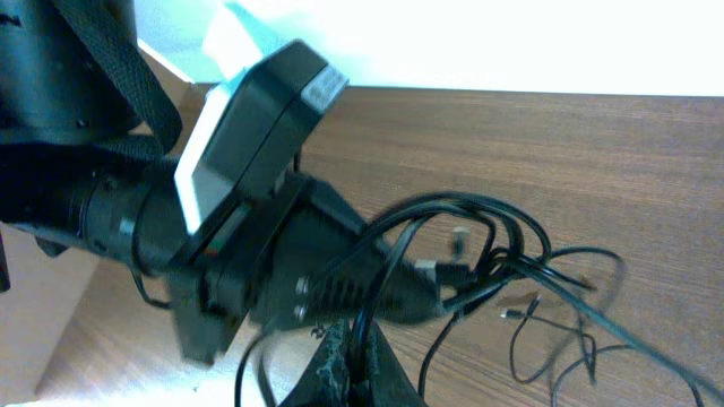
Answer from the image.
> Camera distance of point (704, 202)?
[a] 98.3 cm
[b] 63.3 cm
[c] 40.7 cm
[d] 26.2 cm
[c]
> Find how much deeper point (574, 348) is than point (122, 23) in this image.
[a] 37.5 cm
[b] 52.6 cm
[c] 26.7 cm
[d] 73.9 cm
[c]
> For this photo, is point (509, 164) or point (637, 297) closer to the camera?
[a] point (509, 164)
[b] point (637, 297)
[b]
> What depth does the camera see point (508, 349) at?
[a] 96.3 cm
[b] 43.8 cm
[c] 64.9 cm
[b]
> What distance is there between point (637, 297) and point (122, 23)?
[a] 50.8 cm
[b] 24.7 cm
[a]
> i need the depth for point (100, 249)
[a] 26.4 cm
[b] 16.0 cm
[b]
